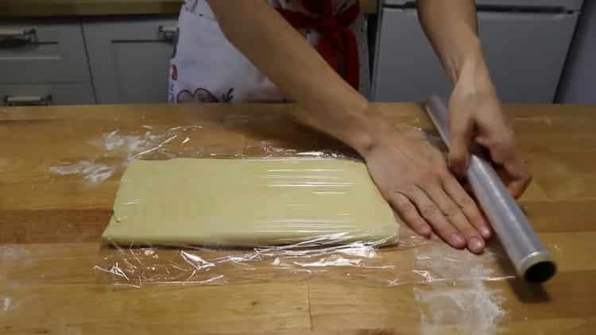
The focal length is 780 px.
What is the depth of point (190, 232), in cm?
63.7
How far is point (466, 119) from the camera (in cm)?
71.3
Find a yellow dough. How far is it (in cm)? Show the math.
Location: (248, 203)
Edge pixels: (114, 203), (388, 206)
Apparent size = √((388 - 114)² + (206 - 203)²) = 274 px
True size ≈ 23.5 cm
Distance = focal length · true size / apparent size = 780 · 23.5 / 274 = 66.9 cm
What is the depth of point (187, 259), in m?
0.63
